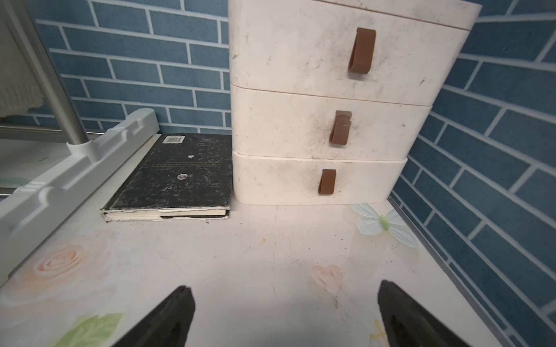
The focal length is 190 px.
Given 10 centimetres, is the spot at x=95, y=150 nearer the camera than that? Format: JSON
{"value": false}
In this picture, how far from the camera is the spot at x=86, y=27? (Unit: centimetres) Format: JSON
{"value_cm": 37.0}
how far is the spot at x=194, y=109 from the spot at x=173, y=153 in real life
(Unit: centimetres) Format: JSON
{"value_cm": 15.4}
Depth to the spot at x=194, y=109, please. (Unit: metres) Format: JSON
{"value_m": 0.458}
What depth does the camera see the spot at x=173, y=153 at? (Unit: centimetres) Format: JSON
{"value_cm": 35.2}
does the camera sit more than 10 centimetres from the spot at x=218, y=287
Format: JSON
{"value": true}
